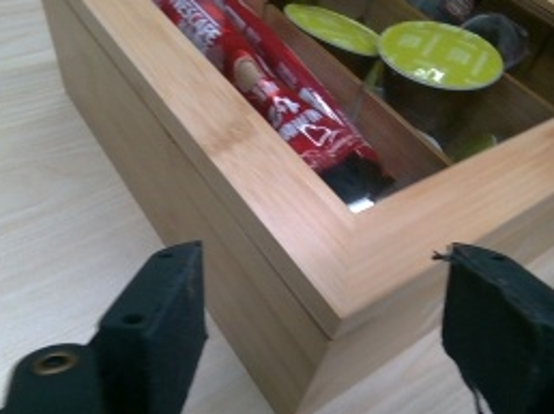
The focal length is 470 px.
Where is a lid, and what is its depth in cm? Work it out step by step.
Position in the image: (434, 52)
Endpoints: (378, 43), (500, 67)
Apparent size = √((500 - 378)² + (67 - 43)²) = 124 px
Actual size ≈ 5.2 cm
Distance from the camera = focal length · actual size / apparent size = 470 · 5.2 / 124 = 19.7 cm
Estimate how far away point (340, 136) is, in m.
0.159
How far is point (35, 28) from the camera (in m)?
0.305
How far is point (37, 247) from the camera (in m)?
0.207
